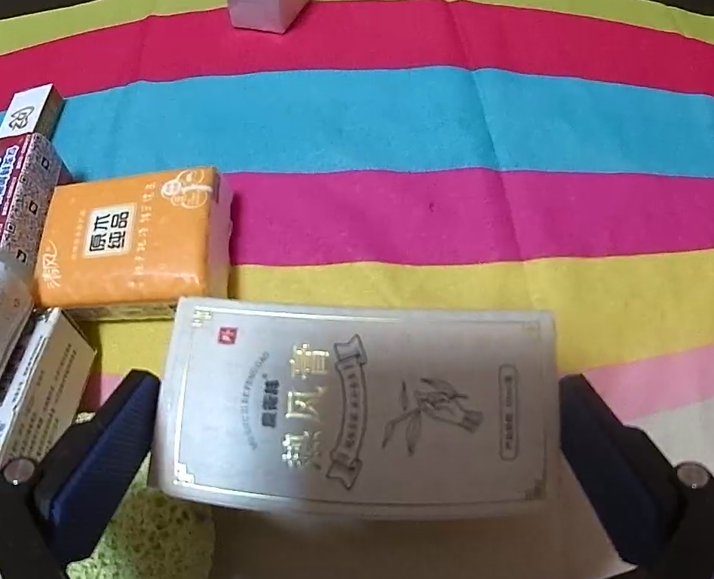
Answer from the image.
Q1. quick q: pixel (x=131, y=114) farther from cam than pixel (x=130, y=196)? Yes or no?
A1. Yes

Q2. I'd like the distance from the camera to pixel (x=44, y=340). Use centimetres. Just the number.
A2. 12.8

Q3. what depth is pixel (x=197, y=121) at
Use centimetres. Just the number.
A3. 19.6

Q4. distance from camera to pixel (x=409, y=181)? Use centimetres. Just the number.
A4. 18.2

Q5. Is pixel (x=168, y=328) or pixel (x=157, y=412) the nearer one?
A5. pixel (x=157, y=412)

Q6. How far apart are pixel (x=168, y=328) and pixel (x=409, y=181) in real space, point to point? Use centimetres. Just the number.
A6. 11.0

